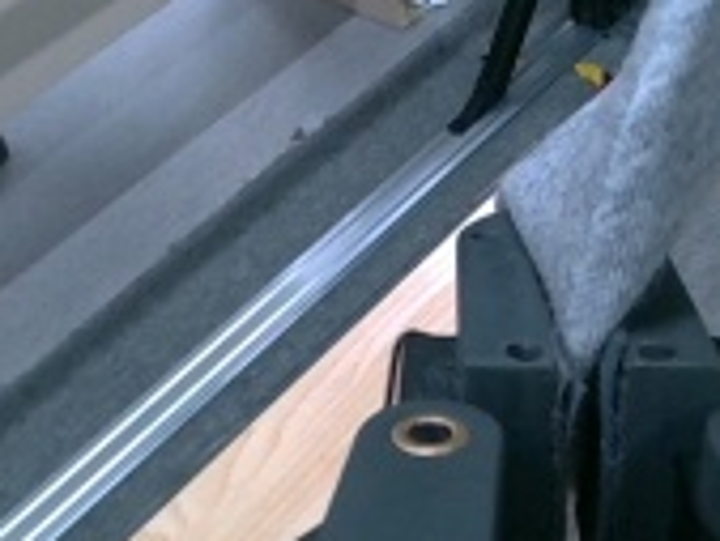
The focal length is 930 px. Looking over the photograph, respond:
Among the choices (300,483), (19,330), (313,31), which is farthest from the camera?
(313,31)

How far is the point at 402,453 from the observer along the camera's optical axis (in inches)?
2.82

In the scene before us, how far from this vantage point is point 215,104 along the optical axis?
178.2 cm

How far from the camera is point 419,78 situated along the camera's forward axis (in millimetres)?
1666

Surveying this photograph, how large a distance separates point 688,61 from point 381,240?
1.36 m

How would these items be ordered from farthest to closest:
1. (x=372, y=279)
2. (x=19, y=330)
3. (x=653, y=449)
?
1. (x=19, y=330)
2. (x=372, y=279)
3. (x=653, y=449)

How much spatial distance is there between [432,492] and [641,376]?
0.02m

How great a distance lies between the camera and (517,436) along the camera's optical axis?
0.270ft

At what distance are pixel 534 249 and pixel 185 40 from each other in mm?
1959

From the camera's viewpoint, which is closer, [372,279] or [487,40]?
[372,279]

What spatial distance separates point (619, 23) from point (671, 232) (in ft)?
5.46

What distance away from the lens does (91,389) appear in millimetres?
1414

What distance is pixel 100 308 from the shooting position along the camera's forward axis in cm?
151.5

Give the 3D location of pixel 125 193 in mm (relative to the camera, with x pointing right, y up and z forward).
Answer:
(-410, 137, 1680)

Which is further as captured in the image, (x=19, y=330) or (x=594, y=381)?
(x=19, y=330)

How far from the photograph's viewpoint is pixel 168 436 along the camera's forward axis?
1323 mm

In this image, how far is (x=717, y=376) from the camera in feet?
0.26

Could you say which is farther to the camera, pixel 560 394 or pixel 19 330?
pixel 19 330

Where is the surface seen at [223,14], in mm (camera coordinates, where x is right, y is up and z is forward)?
(-285, 545, 1979)

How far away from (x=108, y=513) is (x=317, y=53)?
947 millimetres

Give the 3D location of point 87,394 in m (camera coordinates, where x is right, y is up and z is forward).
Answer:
(-0.396, -0.181, 1.412)

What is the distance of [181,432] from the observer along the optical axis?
1.32 m
